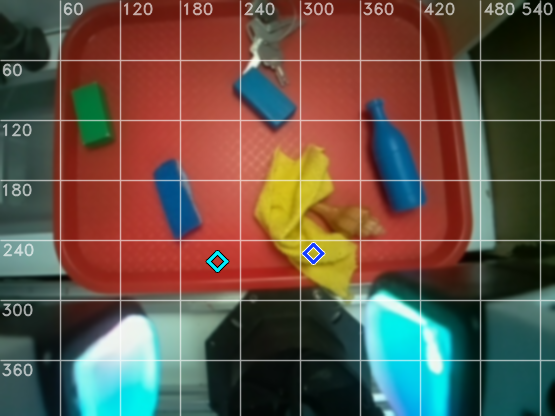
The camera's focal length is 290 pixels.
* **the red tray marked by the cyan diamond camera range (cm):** 28.1
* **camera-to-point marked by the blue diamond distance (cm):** 26.6
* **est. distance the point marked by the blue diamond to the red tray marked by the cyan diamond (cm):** 9.4
